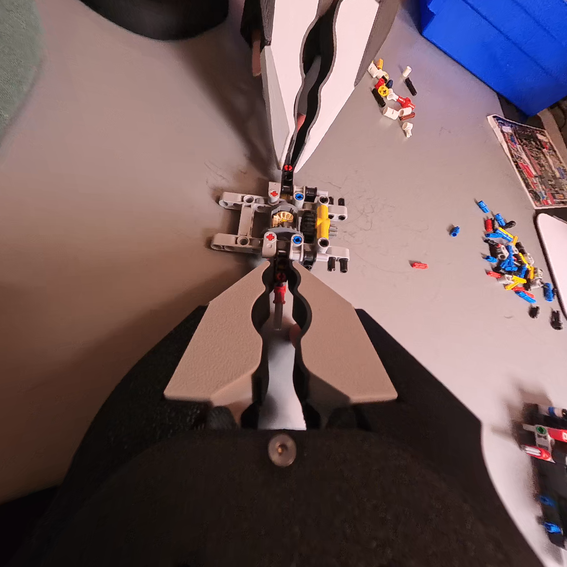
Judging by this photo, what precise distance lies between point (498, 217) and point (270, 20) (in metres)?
0.313

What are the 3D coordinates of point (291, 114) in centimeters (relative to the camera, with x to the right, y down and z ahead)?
(0.5, -10.6, 14.9)

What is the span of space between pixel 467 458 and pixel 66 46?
284 mm

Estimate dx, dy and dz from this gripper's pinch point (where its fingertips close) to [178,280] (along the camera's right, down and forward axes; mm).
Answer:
(-61, 12, -14)

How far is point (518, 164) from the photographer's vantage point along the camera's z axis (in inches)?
14.17

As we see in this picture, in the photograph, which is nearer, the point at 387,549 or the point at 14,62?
the point at 387,549

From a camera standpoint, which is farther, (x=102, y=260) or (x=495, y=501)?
(x=102, y=260)

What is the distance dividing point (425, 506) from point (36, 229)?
0.601ft

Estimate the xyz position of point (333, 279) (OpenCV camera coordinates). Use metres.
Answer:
(0.038, -0.003, 0.178)

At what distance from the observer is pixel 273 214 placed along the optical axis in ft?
0.509

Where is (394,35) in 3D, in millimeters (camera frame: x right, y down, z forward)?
(156, -351, 337)

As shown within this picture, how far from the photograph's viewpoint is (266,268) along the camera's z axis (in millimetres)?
121

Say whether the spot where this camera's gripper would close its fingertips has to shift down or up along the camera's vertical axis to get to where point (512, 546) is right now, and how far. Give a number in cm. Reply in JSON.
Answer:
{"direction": "down", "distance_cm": 6.0}

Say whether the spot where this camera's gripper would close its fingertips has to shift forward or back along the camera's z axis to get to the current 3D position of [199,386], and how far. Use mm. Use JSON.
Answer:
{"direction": "back", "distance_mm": 87}

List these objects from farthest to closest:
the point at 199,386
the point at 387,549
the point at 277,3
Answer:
1. the point at 277,3
2. the point at 199,386
3. the point at 387,549

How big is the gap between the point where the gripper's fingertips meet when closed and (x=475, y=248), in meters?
0.233

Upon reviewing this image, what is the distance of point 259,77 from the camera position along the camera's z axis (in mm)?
213

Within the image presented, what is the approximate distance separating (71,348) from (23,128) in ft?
0.416

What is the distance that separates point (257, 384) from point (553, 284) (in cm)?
40.7

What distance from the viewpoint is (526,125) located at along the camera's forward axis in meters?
0.419

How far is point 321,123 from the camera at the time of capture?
157 millimetres

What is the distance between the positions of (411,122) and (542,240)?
9.10 inches

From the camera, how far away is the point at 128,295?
127 mm

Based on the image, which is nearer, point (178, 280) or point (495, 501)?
point (495, 501)

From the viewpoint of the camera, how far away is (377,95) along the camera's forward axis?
0.876ft

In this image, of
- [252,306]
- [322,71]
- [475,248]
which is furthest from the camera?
[475,248]

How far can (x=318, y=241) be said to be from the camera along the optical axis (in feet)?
0.465
